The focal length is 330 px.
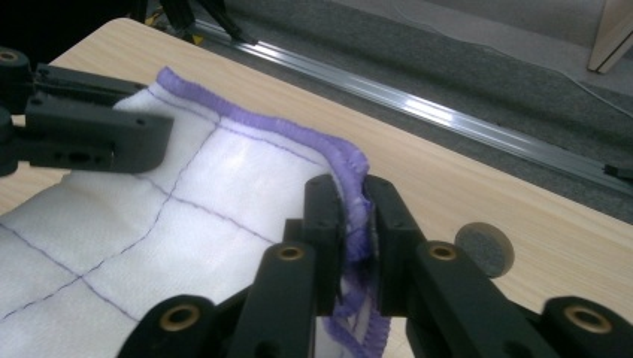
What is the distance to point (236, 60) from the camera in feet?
4.300

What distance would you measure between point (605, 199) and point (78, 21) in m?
1.689

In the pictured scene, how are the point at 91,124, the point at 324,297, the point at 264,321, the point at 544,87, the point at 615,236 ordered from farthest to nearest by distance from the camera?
the point at 544,87 > the point at 615,236 > the point at 91,124 > the point at 324,297 > the point at 264,321

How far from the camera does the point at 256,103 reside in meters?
0.369

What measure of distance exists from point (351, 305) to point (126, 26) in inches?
20.18

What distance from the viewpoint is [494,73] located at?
1.198m

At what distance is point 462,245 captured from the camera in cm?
28.2

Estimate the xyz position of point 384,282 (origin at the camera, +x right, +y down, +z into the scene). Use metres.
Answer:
(0.016, 0.024, 0.076)

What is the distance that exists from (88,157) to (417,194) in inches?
10.51

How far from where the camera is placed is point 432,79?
119.7cm

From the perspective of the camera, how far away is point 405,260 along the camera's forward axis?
0.074 metres

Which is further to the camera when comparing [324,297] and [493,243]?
[493,243]

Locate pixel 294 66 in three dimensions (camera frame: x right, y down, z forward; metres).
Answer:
(-0.079, -0.444, 1.260)

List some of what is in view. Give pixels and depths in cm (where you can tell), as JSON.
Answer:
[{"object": "small round grey disc", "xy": [484, 248], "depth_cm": 28.2}, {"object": "cloth", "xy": [151, 224]}]

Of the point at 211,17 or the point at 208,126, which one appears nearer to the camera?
the point at 208,126

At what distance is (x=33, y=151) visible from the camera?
0.307ft

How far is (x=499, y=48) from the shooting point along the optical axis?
1261 mm

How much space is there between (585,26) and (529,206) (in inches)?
58.98
